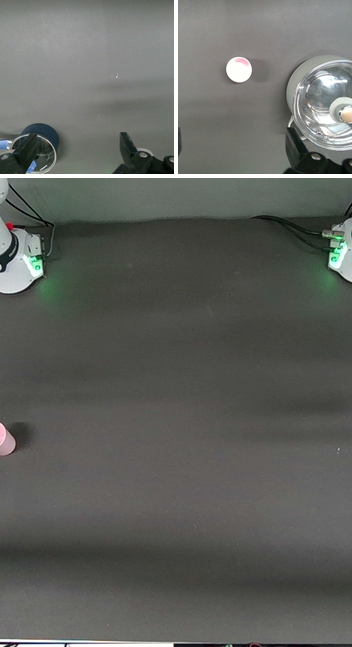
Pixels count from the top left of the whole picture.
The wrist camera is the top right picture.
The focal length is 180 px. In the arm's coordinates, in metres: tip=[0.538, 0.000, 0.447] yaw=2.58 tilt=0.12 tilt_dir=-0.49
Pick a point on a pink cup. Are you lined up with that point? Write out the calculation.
Pink cup: at (239, 69)
Where the gripper would land: (253, 71)
Gap right in the image ≈ -0.048 m
Gap up in the image ≈ 0.008 m
Image right, in the arm's axes = (cos(yaw), sin(yaw)) = (cos(2.58), sin(2.58)) = (-0.846, 0.533)
Image up, in the arm's axes = (-sin(yaw), cos(yaw)) = (-0.533, -0.846)
Move = gap right * image right + gap up * image up = -0.048 * (-0.846, 0.533) + 0.008 * (-0.533, -0.846) = (0.036, -0.032) m
Target = tip + move = (0.538, 0.000) + (0.036, -0.032) = (0.574, -0.032) m
Distance to move = sqrt(0.036^2 + (-0.032)^2) = 0.048 m
Lined up (within 0.02 m)? 0.048 >= 0.02, so no
